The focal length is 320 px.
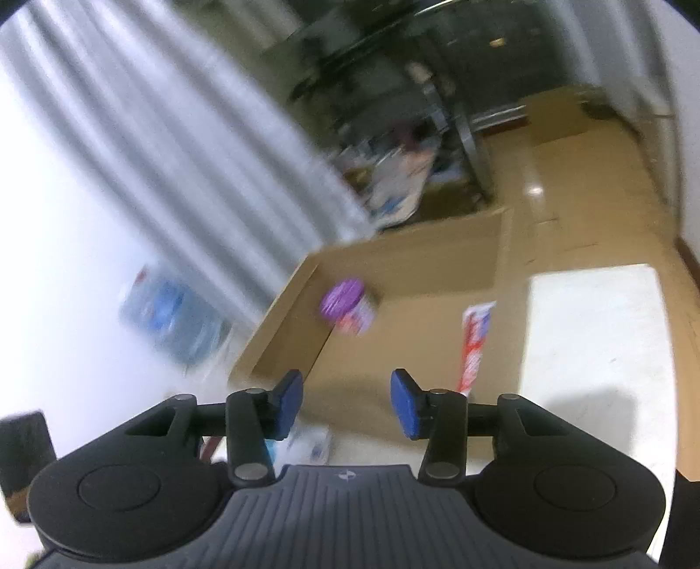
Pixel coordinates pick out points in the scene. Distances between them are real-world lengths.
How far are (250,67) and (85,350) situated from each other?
1.467m

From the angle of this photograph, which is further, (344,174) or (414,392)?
(344,174)

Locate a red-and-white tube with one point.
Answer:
(475, 342)

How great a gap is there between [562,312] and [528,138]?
1995mm

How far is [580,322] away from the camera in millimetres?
277

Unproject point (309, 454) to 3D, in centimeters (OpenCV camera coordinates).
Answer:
(-4.0, 16.8, 31.9)

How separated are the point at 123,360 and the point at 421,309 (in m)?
1.142

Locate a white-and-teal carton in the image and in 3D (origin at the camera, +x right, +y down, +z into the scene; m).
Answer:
[306, 447], at (-0.042, 0.161, 0.321)

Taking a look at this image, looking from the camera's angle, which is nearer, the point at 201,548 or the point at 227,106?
the point at 201,548

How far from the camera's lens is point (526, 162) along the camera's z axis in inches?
61.09

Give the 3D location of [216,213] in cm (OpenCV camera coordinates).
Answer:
(-31.0, -20.0, 71.8)

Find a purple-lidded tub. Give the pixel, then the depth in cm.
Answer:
[348,307], 44.2 cm

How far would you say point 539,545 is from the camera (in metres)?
0.033

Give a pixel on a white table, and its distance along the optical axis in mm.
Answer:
(595, 359), 242 mm

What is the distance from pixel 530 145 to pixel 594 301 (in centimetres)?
188.5

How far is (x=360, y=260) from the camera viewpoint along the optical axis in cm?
44.9

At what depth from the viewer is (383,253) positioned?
421mm

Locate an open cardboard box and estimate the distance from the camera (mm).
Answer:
(280, 333), 435 mm

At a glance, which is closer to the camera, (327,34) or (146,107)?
(146,107)

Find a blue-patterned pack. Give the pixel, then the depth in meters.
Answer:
(175, 320), 1.057 meters

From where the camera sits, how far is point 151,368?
1110mm

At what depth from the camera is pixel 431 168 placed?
1005 mm

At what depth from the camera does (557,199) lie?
123.6 centimetres
